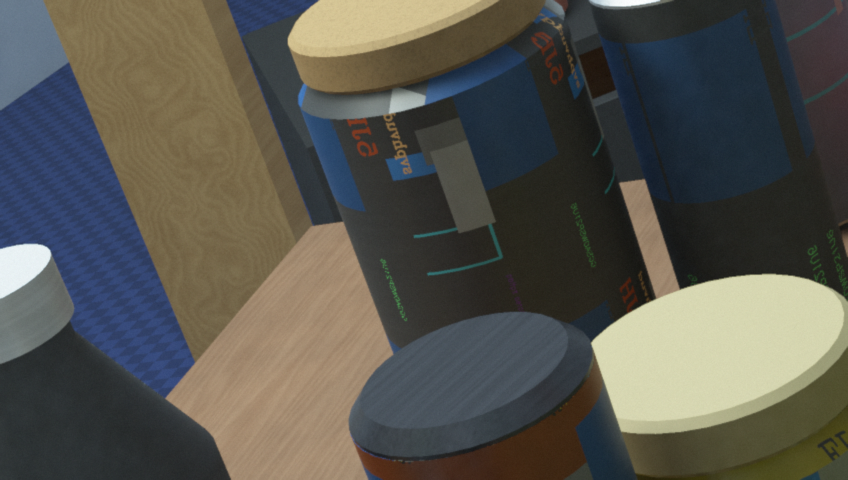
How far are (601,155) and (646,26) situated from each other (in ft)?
0.133

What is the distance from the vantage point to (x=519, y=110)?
0.620m

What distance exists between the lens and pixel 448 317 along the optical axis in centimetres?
64.2

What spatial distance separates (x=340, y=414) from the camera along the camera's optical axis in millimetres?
760

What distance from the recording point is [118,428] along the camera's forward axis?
1.498ft

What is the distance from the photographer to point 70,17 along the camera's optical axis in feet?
8.899

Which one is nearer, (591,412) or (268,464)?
(591,412)

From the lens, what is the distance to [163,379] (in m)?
2.964

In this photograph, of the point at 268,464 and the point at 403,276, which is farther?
the point at 268,464

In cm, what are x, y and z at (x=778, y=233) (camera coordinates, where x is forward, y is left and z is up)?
(66.1, -10.6, 0.2)

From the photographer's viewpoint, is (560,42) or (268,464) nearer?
(560,42)

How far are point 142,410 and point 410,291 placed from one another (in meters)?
0.190

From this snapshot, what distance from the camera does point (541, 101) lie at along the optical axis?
0.624 metres

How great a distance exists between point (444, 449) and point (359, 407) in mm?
29

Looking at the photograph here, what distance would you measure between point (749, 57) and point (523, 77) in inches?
2.81

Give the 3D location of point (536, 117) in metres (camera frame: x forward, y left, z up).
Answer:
(0.623, -0.032, 0.035)

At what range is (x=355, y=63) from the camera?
2.018 feet
